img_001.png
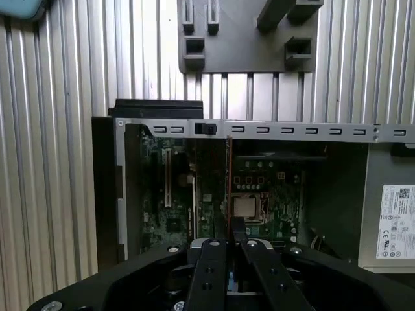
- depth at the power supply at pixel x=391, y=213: 26 centimetres.
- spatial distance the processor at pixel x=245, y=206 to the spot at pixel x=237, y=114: 14 centimetres.
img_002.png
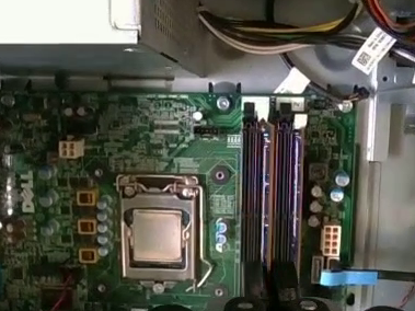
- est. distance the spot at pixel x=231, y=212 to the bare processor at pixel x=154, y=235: 5 centimetres.
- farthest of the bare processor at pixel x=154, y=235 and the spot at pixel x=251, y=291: The bare processor at pixel x=154, y=235.
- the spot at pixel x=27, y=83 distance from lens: 28 centimetres.
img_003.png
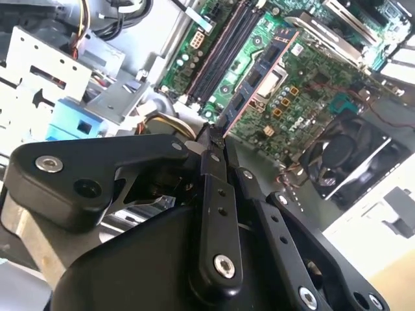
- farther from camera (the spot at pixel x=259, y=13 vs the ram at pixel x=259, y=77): The spot at pixel x=259, y=13.
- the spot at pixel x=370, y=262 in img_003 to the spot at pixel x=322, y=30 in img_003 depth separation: 30 centimetres.
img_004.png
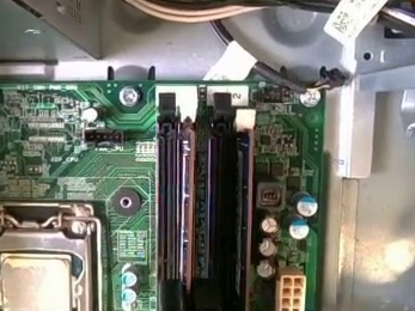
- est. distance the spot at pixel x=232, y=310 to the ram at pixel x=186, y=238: 3 centimetres.
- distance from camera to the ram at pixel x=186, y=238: 18 centimetres.
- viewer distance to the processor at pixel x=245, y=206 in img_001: 39 centimetres.
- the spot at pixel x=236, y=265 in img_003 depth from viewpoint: 6 centimetres.
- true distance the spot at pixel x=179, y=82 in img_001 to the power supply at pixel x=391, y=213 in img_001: 31 centimetres.
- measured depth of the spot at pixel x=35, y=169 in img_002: 28 centimetres.
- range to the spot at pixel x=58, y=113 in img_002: 27 centimetres.
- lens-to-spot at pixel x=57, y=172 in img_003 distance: 7 centimetres.
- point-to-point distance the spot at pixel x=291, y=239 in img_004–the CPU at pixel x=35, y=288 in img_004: 11 centimetres.
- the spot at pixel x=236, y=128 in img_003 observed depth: 39 centimetres.
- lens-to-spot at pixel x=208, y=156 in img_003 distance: 12 centimetres.
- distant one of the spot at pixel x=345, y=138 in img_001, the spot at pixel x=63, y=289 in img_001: The spot at pixel x=345, y=138 in img_001.
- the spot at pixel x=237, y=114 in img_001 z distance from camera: 39 centimetres.
